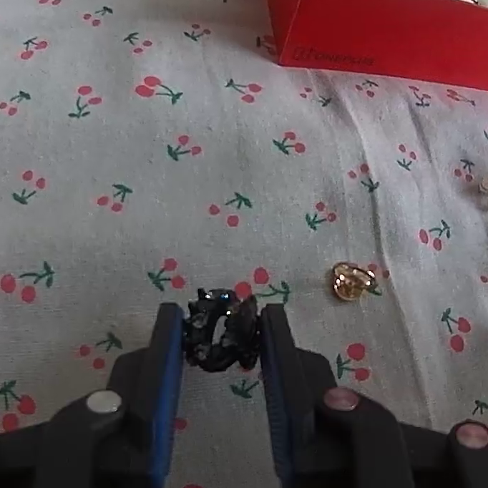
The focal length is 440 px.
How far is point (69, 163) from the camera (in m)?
0.155
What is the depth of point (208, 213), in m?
0.153
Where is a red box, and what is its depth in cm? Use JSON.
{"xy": [330, 20], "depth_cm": 17.0}
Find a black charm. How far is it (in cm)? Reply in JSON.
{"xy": [215, 305], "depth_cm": 11.2}
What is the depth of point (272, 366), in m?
0.088
